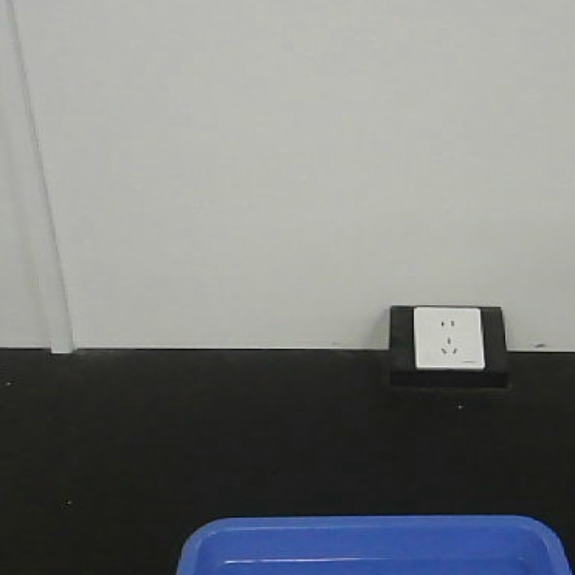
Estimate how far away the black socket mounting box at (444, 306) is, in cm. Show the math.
Opposite edges: (389, 307), (499, 304)
True size ≈ 14.3 cm
Size in pixels = √((499 - 389)² + (307 - 304)²) = 110 px
Focal length ≈ 760 px
Distance from the camera = focal length · true size / size in pixels = 760 · 14.3 / 110 = 98.8 cm
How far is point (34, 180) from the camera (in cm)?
93.1
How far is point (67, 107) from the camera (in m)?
0.904
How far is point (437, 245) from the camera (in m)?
0.966
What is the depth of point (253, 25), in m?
0.856
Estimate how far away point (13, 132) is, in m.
0.912
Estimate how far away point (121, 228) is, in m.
0.959
